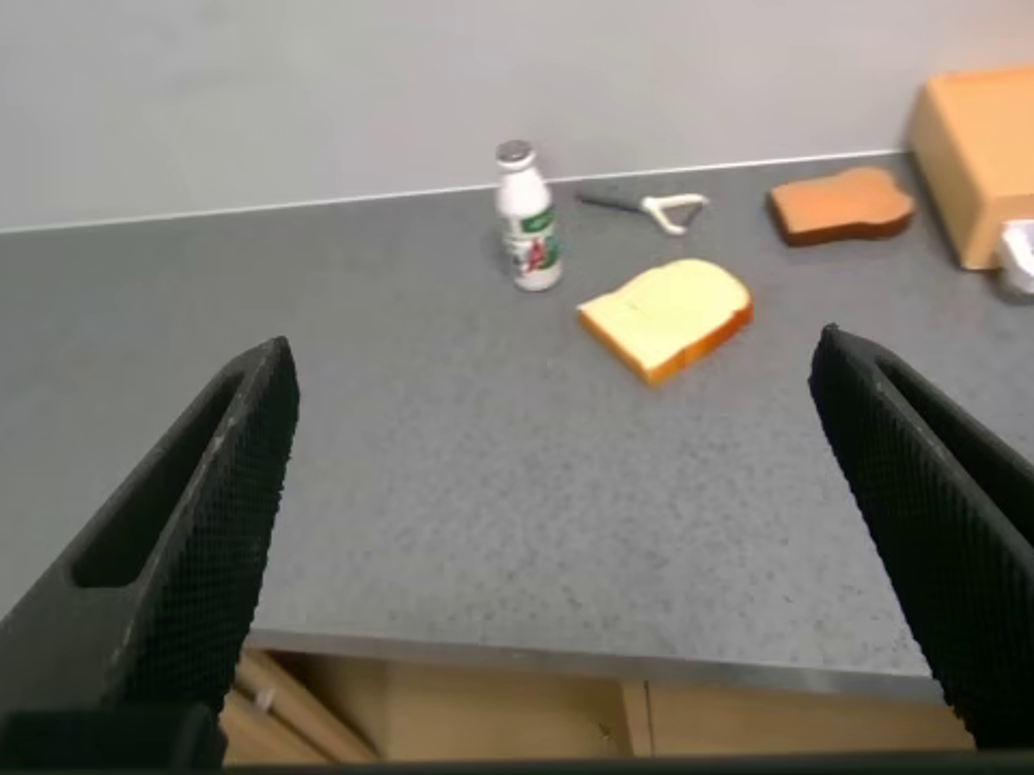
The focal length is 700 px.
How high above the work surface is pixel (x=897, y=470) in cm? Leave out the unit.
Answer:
35.9
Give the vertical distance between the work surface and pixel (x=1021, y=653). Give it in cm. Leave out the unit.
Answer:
36.4
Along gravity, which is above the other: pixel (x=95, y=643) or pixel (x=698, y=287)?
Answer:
pixel (x=95, y=643)
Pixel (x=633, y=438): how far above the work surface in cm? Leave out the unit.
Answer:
0.0
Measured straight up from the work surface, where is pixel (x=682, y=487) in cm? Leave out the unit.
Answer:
0.0
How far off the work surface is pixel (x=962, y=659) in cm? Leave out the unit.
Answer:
35.3
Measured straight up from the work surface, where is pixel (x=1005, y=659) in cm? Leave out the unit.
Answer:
36.1
